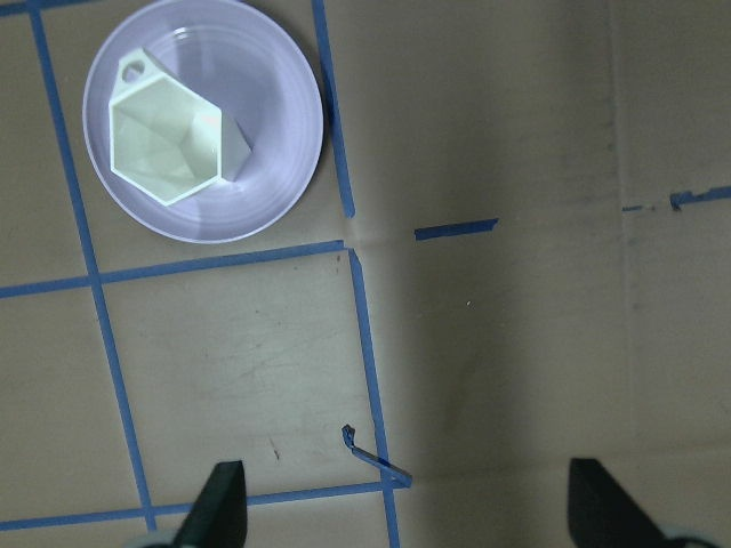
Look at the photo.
Out of the surface at (193, 115) and the surface at (219, 499), the one further from the camera is the surface at (193, 115).
The distance from the camera to the surface at (316, 65) is 446 millimeters.
The surface at (322, 285) has a depth from the camera of 481 millimeters.
